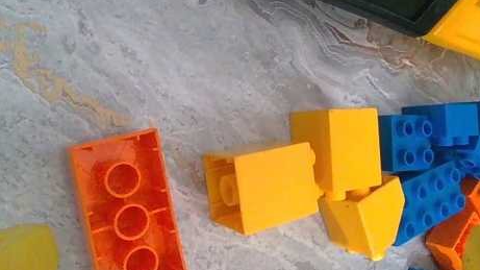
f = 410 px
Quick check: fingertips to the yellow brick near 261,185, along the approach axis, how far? 66 millimetres more.
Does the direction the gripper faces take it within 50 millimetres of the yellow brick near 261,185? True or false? true
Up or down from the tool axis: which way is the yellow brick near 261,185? Shift down.
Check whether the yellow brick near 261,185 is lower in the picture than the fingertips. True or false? False.
